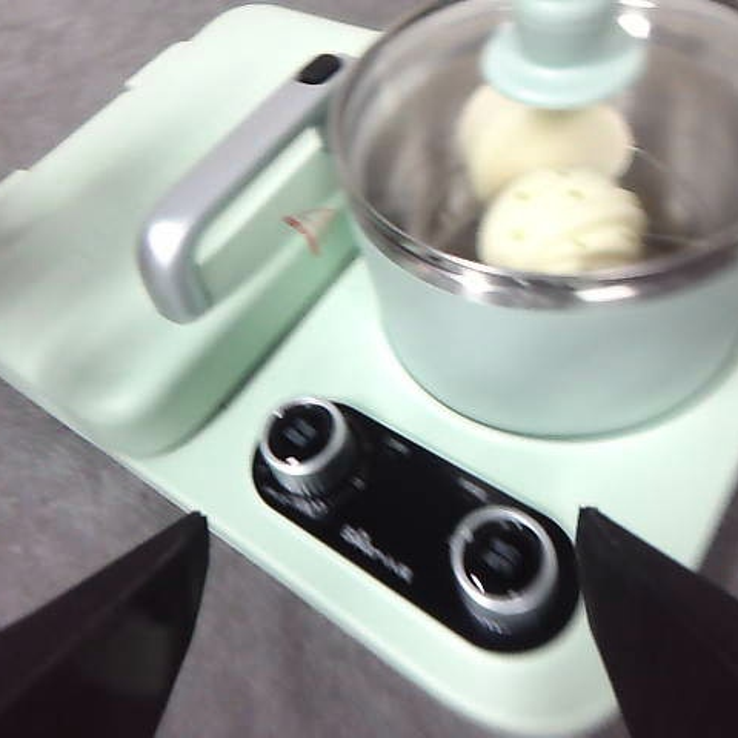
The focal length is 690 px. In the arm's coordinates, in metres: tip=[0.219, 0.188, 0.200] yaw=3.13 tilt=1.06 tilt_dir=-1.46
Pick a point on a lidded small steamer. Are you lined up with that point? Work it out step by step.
Lidded small steamer: at (561, 345)
Going straight down, the gripper lands at: (473, 702)
Error right in the image ≈ 0.041 m
Error up in the image ≈ 0.084 m
Image right, in the arm's axes = (cos(yaw), sin(yaw)) = (cos(3.13), sin(3.13)) = (-1.000, 0.012)
Image up, in the arm's axes = (-sin(yaw), cos(yaw)) = (-0.012, -1.000)
Move = error right * image right + error up * image up = 0.041 * (-1.000, 0.012) + 0.084 * (-0.012, -1.000) = (-0.042, -0.084) m
New position = tip + move = (0.219, 0.188) + (-0.042, -0.084) = (0.177, 0.104) m
Distance to move = sqrt((-0.042)^2 + (-0.084)^2) = 0.094 m
Lined up (within 0.02 m)? 0.094 >= 0.02, so no
